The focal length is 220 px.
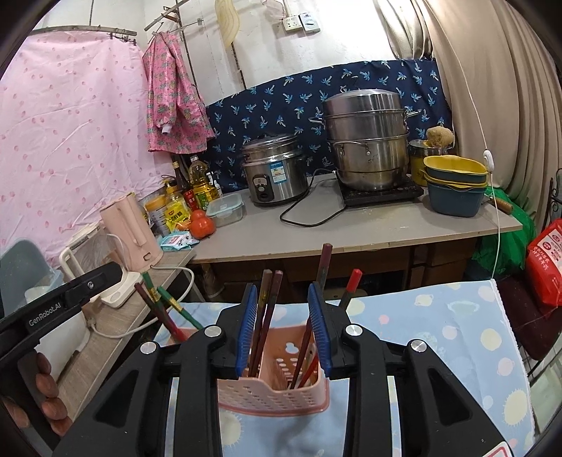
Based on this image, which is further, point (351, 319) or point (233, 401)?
point (351, 319)

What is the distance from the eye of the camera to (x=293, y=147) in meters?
0.781

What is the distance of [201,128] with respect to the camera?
3.007 feet

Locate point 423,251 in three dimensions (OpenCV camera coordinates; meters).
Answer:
(0.465, 0.049, 0.612)

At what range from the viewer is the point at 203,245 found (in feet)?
2.307

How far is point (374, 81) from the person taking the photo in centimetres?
72.1

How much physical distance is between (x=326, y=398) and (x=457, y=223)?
55.3cm

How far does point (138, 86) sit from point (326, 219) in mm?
1129

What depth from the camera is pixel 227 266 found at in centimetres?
79.2

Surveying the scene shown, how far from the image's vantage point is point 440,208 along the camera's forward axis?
51.7 centimetres

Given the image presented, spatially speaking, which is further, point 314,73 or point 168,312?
point 314,73

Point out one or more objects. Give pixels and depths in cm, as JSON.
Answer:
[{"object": "chopsticks", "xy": [268, 311], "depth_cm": 20.8}]

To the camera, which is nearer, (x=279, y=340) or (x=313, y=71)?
(x=279, y=340)

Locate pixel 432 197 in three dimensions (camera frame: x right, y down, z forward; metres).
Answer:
(0.444, -0.115, 0.529)

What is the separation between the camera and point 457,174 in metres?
0.417

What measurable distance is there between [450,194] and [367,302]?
0.392 meters

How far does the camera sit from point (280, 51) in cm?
80.8

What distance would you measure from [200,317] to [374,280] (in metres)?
0.780
